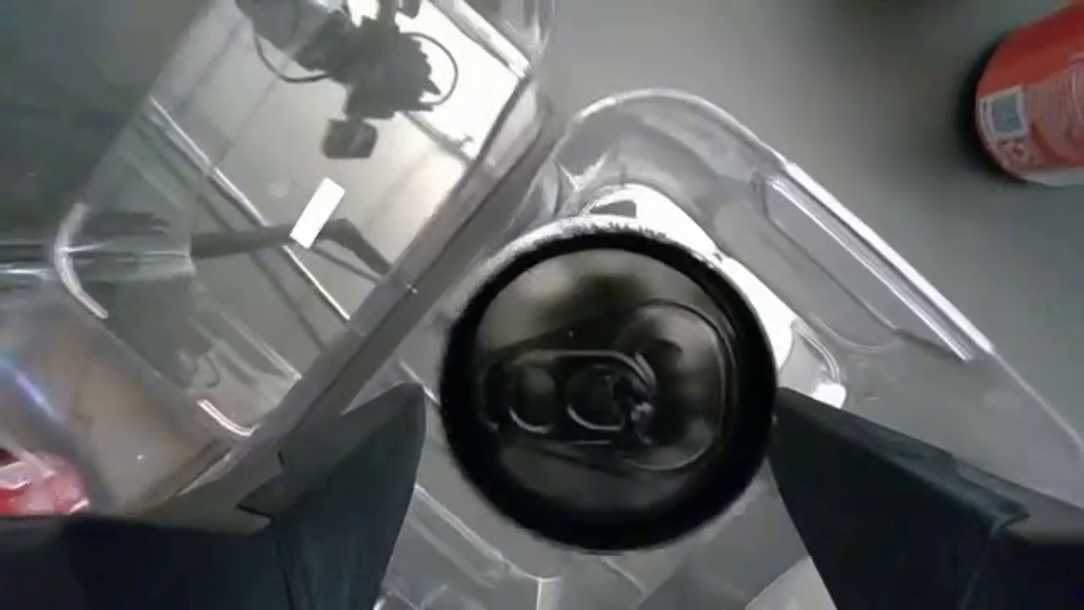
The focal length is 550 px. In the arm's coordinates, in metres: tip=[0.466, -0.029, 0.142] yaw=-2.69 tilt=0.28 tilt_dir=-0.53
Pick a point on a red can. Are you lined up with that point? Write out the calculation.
Red can: pixel (1028, 100)
Spot straight below the gripper: (596, 400)
Gap right in the image ≈ 0.140 m
Gap up in the image ≈ 0.079 m
Image right, in the arm's axes = (cos(yaw), sin(yaw)) = (cos(-2.69), sin(-2.69)) = (-0.900, -0.436)
Image up, in the arm's axes = (-sin(yaw), cos(yaw)) = (0.436, -0.900)
Move = gap right × image right + gap up × image up = 0.140 × (-0.900, -0.436) + 0.079 × (0.436, -0.900) = (-0.092, -0.132) m
Goal = tip + move = (0.466, -0.029) + (-0.092, -0.132) = (0.374, -0.161) m
Distance to move = √((-0.092)² + (-0.132)²) = 0.161 m
Lined up (within 0.02 m)? 0.161 ≥ 0.02, so no
